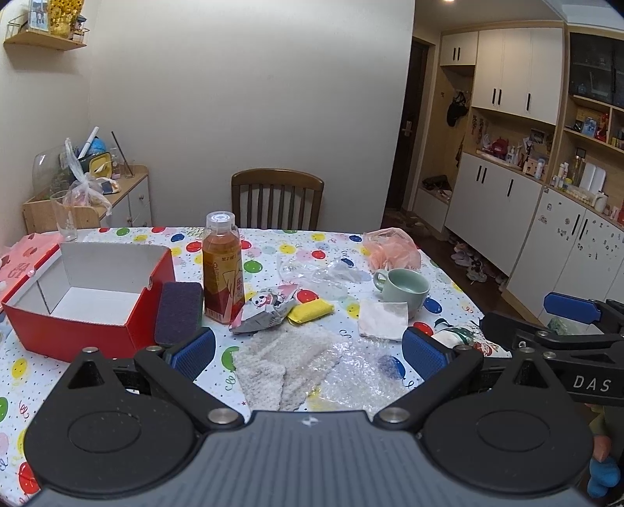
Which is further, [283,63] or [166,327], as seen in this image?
[283,63]

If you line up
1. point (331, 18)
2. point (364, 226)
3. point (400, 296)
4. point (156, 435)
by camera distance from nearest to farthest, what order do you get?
1. point (156, 435)
2. point (400, 296)
3. point (331, 18)
4. point (364, 226)

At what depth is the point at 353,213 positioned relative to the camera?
61.84 inches

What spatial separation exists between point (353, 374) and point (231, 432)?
390 millimetres

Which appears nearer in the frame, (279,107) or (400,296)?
(400,296)

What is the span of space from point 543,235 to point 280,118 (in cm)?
186.3

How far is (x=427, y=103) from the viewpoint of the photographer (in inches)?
105.86

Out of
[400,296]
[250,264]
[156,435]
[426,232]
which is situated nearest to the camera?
[156,435]

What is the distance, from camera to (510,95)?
1637 millimetres

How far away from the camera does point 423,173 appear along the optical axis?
9.981ft

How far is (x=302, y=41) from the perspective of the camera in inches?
42.23

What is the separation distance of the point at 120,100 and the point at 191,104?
370 mm

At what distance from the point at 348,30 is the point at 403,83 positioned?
1.306 ft

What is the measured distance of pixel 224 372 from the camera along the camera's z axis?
38.5 centimetres

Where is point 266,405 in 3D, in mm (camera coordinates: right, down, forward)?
(-54, 184, 334)

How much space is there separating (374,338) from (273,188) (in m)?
1.068

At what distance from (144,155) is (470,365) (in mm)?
1477

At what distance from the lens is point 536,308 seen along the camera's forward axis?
5.284ft

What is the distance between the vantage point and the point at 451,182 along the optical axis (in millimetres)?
2876

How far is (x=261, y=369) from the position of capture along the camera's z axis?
37.7 centimetres

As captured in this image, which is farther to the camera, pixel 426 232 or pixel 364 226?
pixel 426 232

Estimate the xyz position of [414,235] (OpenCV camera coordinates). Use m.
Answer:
(1.053, -0.240, 2.811)

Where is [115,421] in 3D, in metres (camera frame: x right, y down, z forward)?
(-0.042, 0.035, 0.046)
